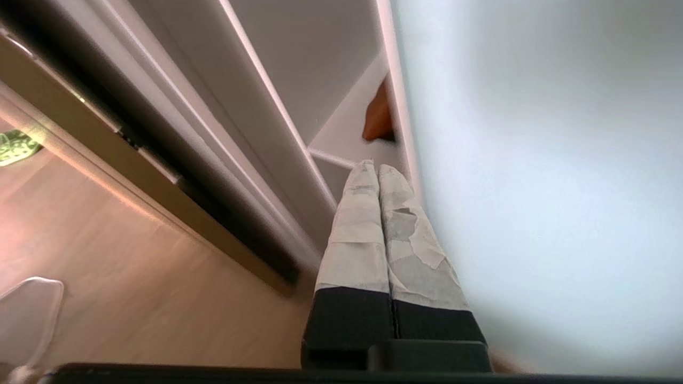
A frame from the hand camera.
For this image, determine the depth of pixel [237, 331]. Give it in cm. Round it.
Approximately 110 cm
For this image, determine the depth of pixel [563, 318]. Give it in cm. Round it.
Approximately 47 cm
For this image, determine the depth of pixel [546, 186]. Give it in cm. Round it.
Approximately 28 cm
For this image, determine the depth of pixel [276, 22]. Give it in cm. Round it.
Approximately 52 cm
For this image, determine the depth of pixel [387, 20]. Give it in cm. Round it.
Approximately 23 cm
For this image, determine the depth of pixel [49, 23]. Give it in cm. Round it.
Approximately 43 cm
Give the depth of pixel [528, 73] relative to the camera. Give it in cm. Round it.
Approximately 21 cm
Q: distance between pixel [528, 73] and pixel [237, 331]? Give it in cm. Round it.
Approximately 112 cm
